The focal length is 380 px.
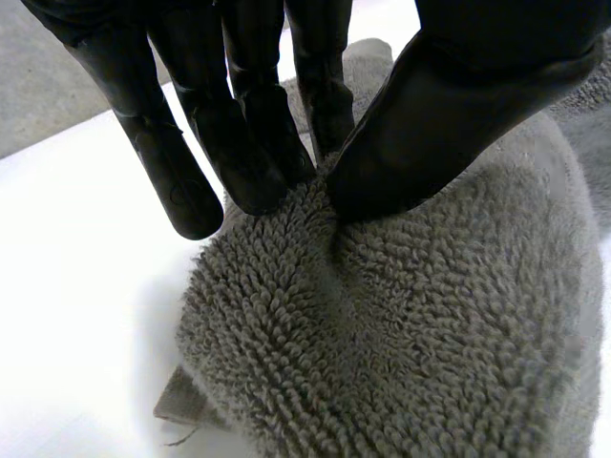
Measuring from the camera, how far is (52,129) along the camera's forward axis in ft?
1.837

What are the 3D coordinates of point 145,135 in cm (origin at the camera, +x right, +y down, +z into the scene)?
(-5.2, -3.1, 12.0)

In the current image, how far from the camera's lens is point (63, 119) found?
56.6 centimetres

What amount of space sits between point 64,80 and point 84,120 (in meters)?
0.061

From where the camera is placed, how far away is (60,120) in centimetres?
56.3

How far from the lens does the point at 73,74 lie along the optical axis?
21.98 inches

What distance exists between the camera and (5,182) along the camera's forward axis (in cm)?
45.9

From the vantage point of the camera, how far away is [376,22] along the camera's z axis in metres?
0.576

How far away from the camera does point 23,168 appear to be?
0.482 meters

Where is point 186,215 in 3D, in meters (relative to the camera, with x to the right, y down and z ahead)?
(-0.038, -0.005, 0.120)

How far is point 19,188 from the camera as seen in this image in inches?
17.11

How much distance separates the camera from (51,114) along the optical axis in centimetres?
55.4

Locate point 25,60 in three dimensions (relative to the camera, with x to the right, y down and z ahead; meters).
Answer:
(-0.390, -0.238, 0.515)
